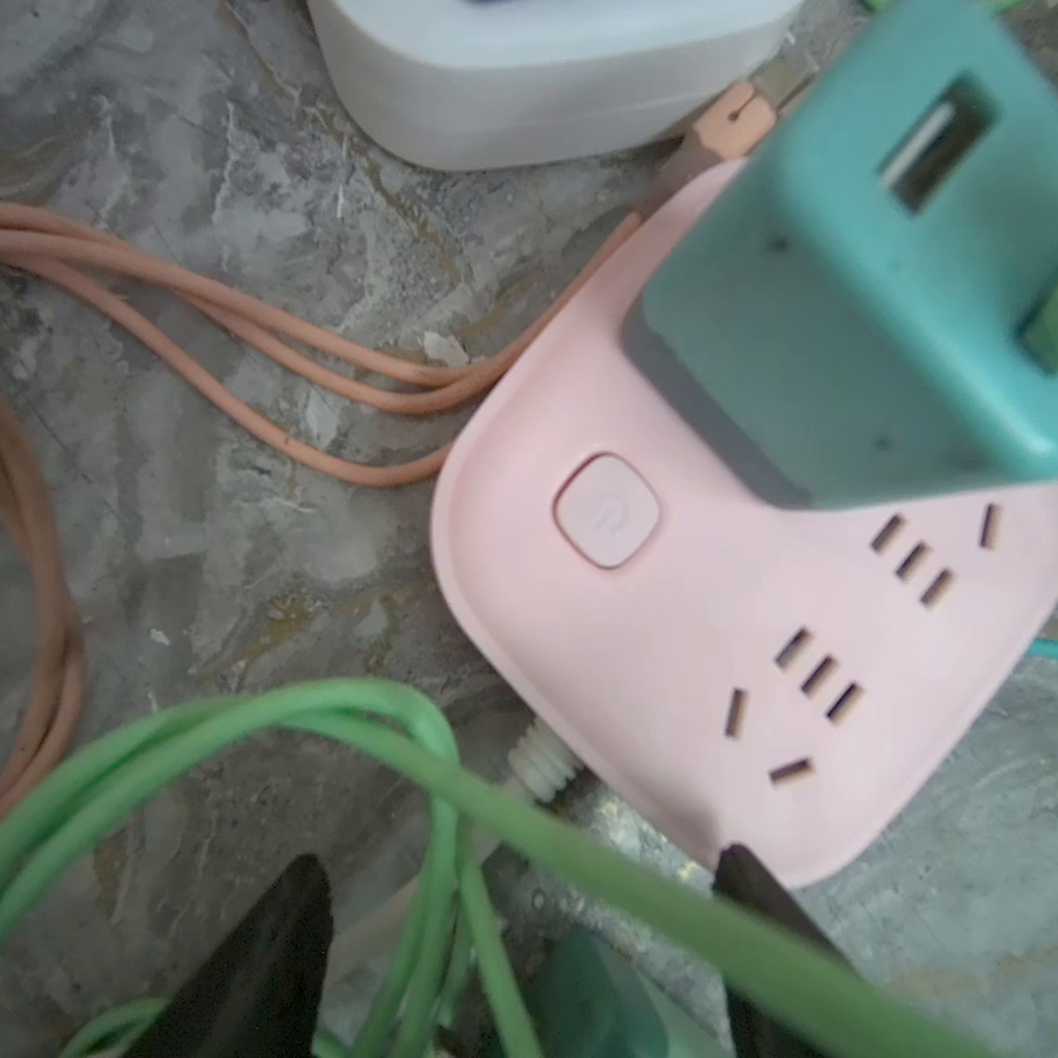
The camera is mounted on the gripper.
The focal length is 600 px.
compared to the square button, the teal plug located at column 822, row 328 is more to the right in this shot.
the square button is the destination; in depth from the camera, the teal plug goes farther
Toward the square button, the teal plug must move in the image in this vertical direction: down.
